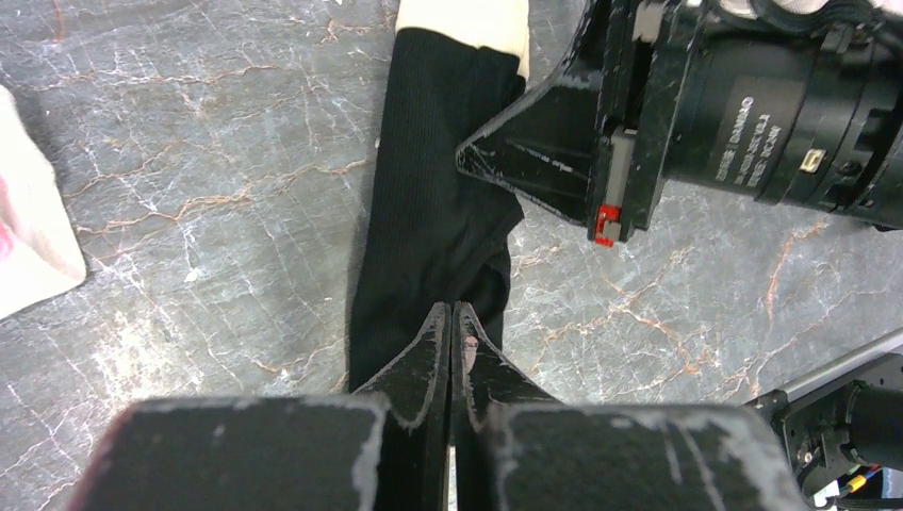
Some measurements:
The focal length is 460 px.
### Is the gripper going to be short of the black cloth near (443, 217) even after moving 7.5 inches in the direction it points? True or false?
False.

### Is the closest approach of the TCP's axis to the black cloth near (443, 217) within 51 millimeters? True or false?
True.

